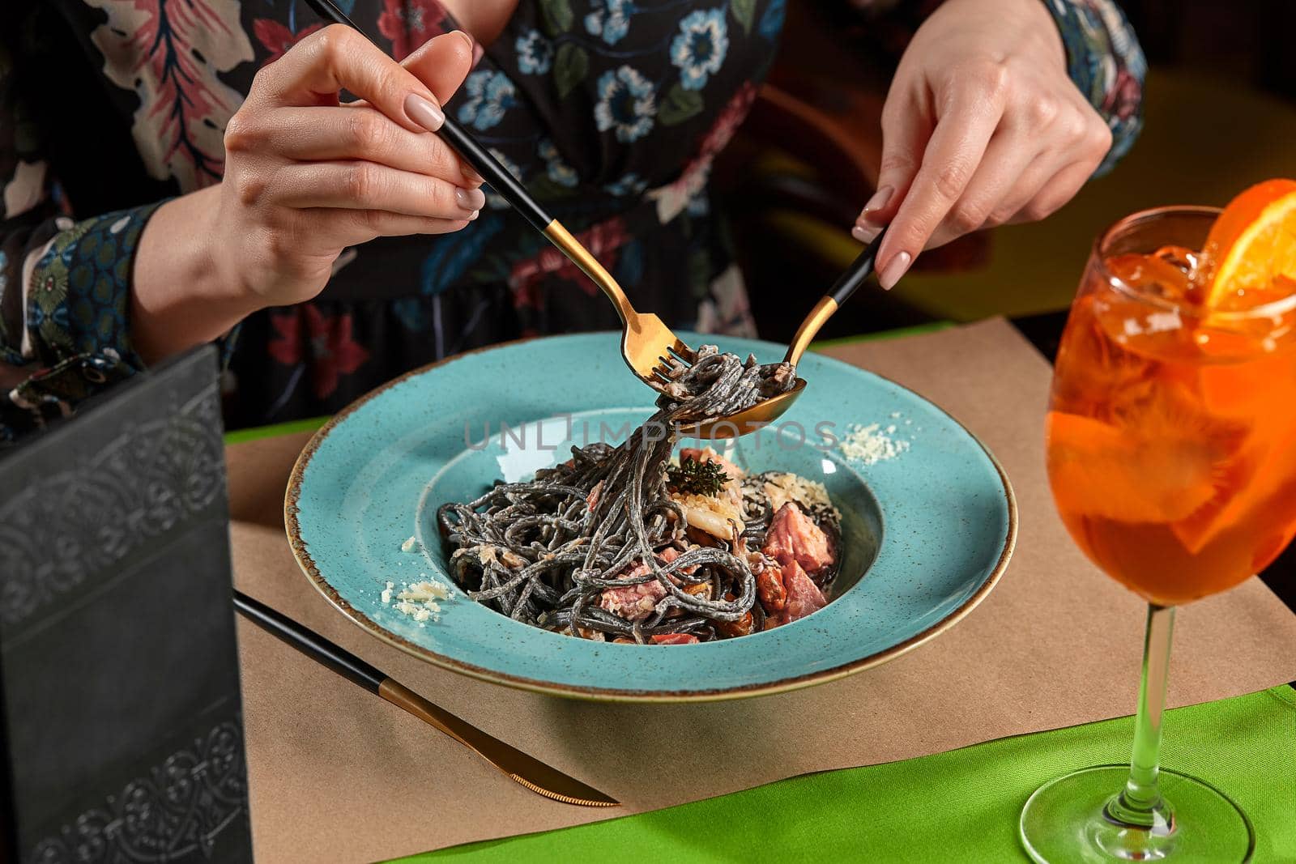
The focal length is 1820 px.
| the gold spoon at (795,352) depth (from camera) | 74.8 centimetres |
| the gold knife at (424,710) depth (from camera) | 62.6 centimetres |
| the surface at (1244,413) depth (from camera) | 52.8 centimetres |
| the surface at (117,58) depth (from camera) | 85.9 centimetres |
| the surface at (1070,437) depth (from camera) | 55.6 centimetres |
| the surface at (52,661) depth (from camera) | 47.5 centimetres |
